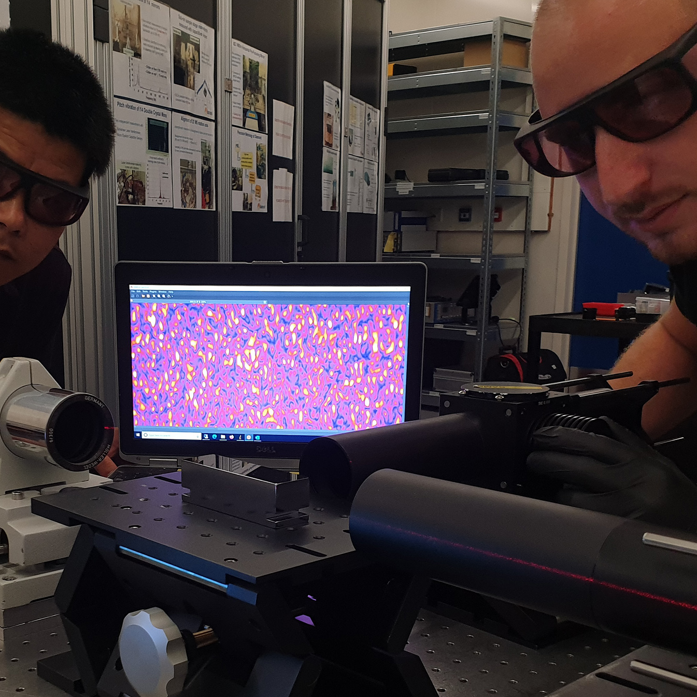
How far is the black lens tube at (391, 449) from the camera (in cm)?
74.3
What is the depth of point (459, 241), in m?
5.488
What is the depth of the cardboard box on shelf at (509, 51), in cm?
497.7
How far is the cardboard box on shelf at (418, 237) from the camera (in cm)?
554.7
